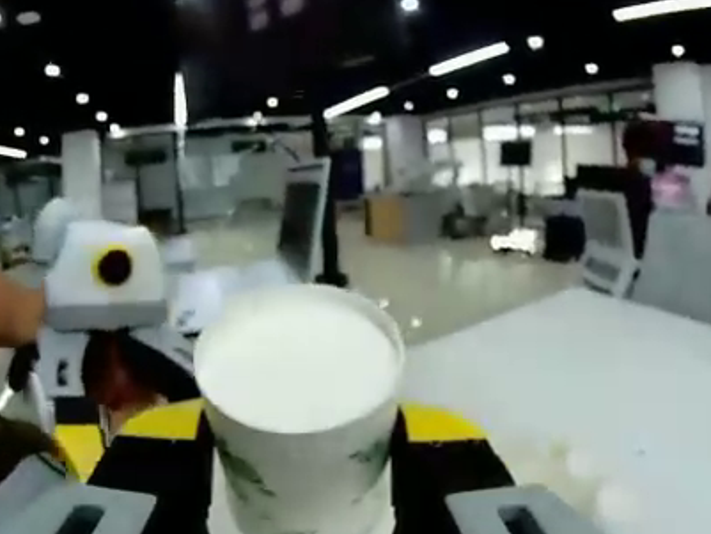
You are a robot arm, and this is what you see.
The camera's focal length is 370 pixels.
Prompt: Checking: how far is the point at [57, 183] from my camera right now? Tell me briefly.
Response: The depth of the point at [57, 183] is 15.9 feet.

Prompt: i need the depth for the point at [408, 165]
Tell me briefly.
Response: The point at [408, 165] is at a depth of 18.6 feet.

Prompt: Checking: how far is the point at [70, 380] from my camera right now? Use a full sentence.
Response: Judging by eye, the point at [70, 380] is 0.5 feet from the camera.

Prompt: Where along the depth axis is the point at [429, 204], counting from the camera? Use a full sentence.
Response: The picture puts the point at [429, 204] at a depth of 17.6 feet.

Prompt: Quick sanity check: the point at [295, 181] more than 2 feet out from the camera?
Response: Yes

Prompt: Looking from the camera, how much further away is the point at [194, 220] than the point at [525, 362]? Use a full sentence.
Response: The range offset of the point at [194, 220] beyond the point at [525, 362] is 17.8 feet.

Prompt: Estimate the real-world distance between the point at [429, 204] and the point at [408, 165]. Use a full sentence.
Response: The straight-line distance between the point at [429, 204] and the point at [408, 165] is 2.5 feet.

